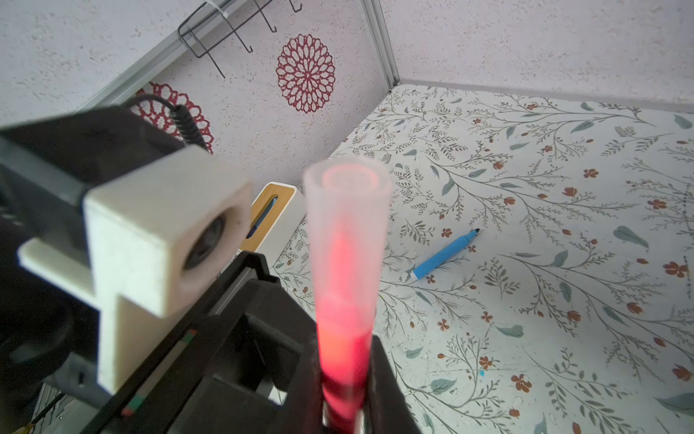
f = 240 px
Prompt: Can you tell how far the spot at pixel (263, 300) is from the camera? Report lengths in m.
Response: 0.115 m

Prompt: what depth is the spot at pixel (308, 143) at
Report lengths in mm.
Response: 712 mm

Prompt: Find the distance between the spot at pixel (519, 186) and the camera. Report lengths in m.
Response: 0.388 m

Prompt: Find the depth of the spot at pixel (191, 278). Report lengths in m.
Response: 0.062 m

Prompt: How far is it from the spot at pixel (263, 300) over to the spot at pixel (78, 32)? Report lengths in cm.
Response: 57.4 cm

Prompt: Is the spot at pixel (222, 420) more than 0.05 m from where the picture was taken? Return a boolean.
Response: True

